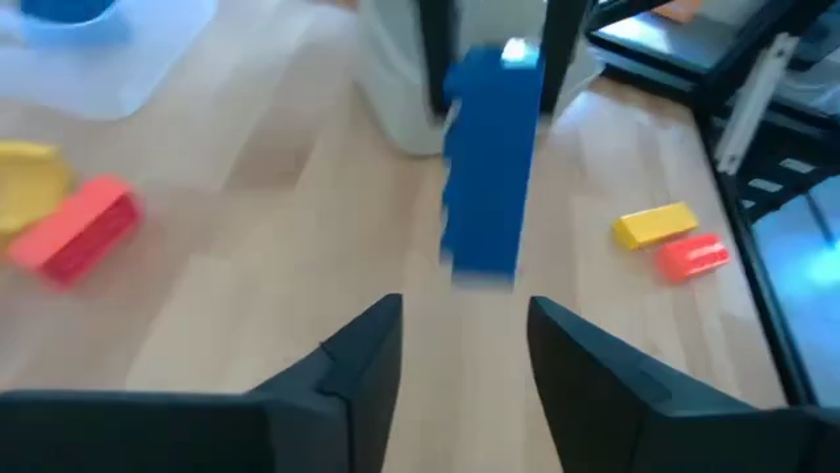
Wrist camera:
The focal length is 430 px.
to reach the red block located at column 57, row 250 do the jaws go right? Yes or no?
No.
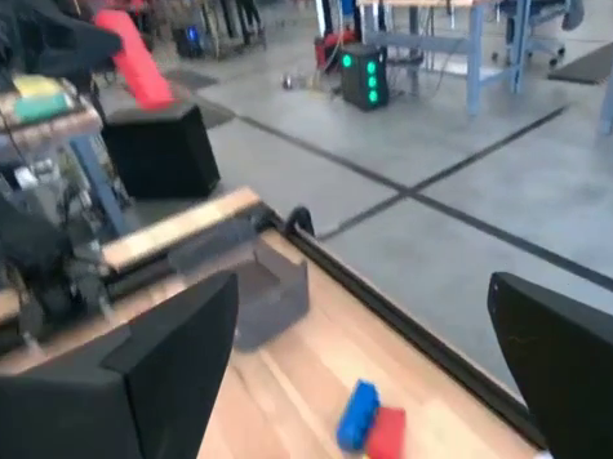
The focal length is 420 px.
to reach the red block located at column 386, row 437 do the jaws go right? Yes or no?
Yes.
